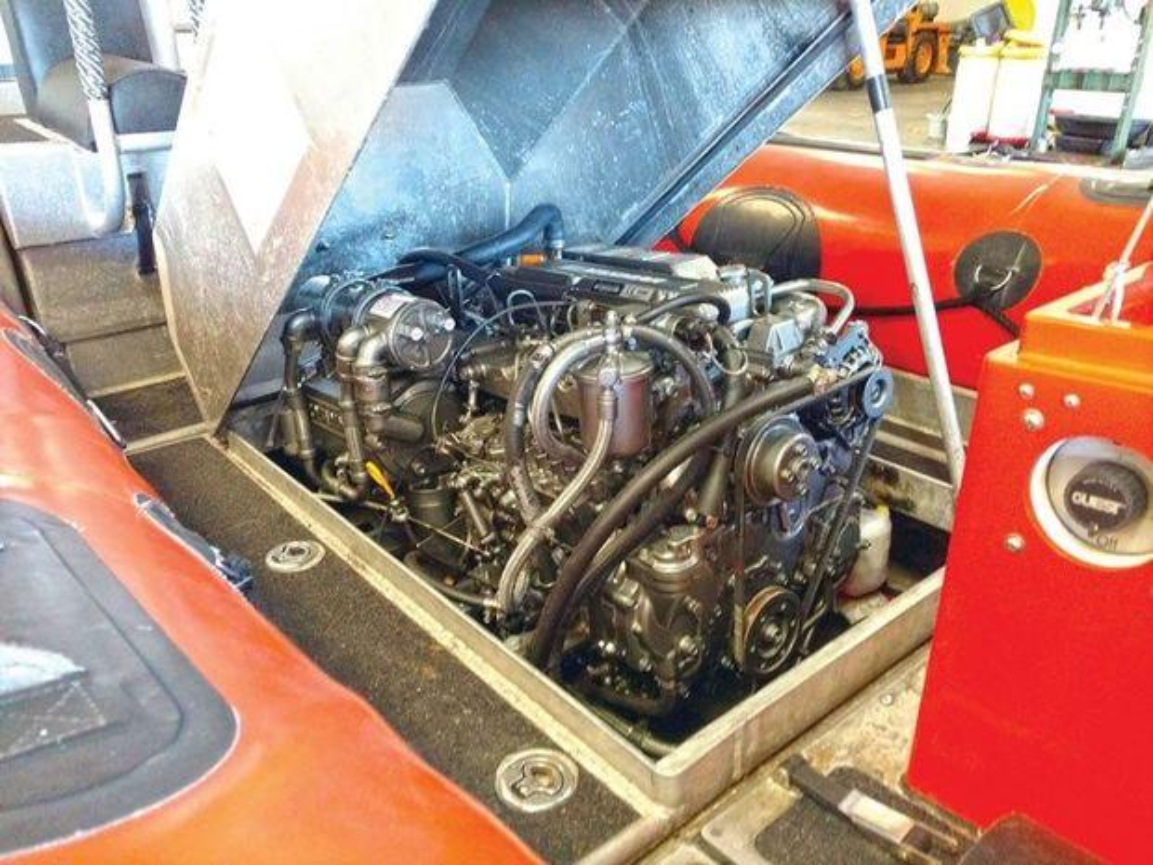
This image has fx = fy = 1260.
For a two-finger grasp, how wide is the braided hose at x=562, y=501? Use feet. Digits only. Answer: 0.1
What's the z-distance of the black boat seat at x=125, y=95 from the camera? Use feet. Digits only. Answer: 9.2
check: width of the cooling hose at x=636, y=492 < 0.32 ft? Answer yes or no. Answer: Yes.
